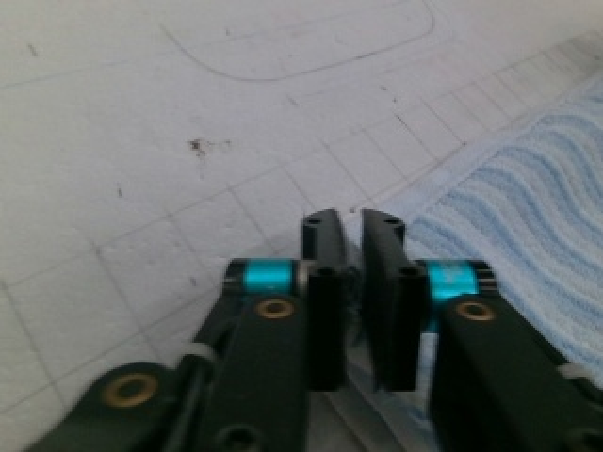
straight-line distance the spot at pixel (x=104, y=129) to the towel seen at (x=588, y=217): 16.6 cm
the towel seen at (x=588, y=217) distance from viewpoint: 14.6 cm
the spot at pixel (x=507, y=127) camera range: 18.3 cm
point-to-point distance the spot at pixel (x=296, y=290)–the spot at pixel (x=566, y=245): 10.4 cm
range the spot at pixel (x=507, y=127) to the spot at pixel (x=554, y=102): 4.5 cm
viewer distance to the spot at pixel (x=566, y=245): 13.3 cm
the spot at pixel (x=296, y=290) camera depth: 7.9 cm
